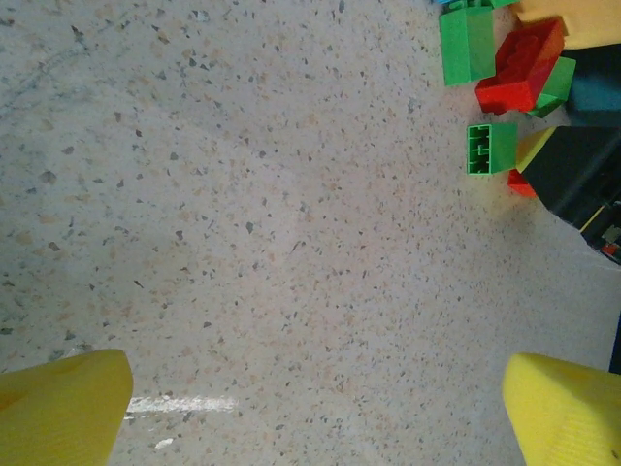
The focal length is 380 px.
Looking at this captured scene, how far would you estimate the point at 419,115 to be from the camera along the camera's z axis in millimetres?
209

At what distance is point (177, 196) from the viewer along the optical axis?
12.8 centimetres

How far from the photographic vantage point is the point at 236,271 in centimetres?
14.6

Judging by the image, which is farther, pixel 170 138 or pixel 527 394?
pixel 170 138

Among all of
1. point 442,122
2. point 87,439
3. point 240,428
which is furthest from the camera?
point 442,122

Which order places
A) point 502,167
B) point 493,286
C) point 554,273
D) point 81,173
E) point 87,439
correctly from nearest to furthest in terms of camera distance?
point 87,439 < point 81,173 < point 502,167 < point 493,286 < point 554,273

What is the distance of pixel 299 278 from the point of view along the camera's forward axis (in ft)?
0.548

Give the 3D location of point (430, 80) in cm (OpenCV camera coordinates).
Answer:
(6.8, -8.6, 21.2)

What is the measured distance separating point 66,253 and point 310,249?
0.307 feet

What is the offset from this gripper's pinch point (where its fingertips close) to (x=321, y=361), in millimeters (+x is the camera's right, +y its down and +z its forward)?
(4, 28, 89)

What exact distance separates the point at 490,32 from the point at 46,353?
0.260 meters

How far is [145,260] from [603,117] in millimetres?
394

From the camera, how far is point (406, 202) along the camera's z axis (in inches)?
8.28

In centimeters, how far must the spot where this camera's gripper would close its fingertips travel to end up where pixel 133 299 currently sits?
6.7

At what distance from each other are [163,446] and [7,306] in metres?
0.072

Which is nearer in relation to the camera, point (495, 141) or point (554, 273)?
point (495, 141)

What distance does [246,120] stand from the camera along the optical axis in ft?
0.465

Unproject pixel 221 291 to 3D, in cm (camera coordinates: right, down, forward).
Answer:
(-3.4, 2.2, 14.3)

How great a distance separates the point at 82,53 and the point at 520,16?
0.907 feet

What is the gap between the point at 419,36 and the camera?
0.661ft

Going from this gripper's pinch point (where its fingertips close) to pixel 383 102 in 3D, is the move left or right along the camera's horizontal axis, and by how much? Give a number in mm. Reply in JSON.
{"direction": "right", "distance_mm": 35}

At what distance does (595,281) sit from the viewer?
0.493 meters

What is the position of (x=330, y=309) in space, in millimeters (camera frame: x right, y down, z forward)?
(10, 37, 181)

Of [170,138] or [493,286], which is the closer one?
[170,138]

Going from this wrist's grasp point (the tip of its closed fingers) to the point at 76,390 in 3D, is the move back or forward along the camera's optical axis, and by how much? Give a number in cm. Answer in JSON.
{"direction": "back", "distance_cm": 1.9}

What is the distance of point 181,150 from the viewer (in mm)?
127

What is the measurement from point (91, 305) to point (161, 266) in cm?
2.4
